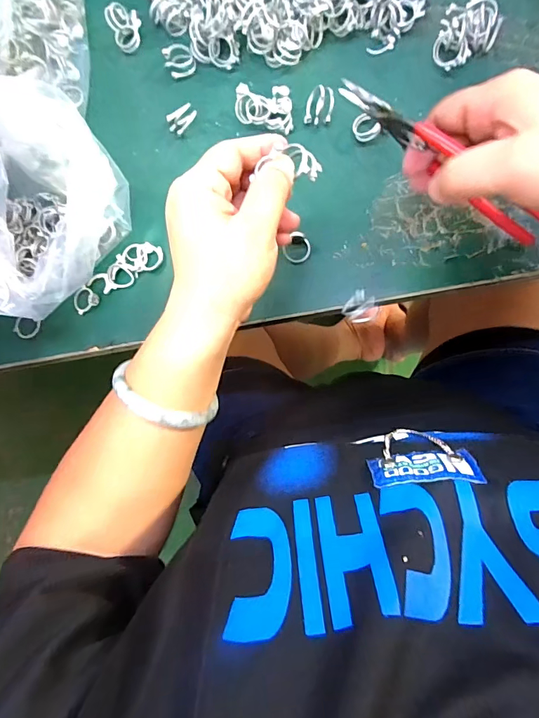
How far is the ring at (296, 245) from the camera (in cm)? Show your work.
Edge pixels: (297, 231), (297, 265)
Physical size ~ 2.7 cm
Size in pixels = 265 - 231 = 34 px
Focal length ~ 410 px
Depth = focal length * physical size / size in pixels = 410 * 2.7 / 34 = 32.6 cm
